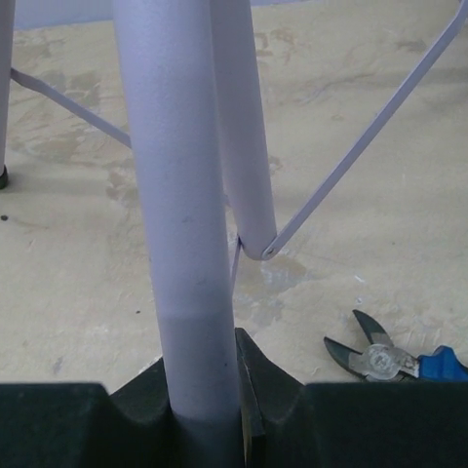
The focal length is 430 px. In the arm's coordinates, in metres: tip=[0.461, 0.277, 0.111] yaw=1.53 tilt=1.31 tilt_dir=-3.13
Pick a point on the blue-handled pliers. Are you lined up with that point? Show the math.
Blue-handled pliers: pixel (424, 366)
Going straight down, the gripper lands at: (250, 400)
Error right in the picture ≈ 0.086 m
Error up in the picture ≈ 0.008 m
Picture right, in the arm's axes = (cos(yaw), sin(yaw)) = (cos(1.53), sin(1.53)) = (0.041, 0.999)
Picture up, in the arm's axes = (-sin(yaw), cos(yaw)) = (-0.999, 0.041)
Move = error right * picture right + error up * picture up = 0.086 * (0.041, 0.999) + 0.008 * (-0.999, 0.041) = (-0.004, 0.086) m
Goal = tip + move = (0.461, 0.277) + (-0.004, 0.086) = (0.457, 0.363) m
Length of the move = sqrt((-0.004)^2 + 0.086^2) = 0.086 m
Lined up (within 0.02 m)? 0.086 >= 0.02, so no
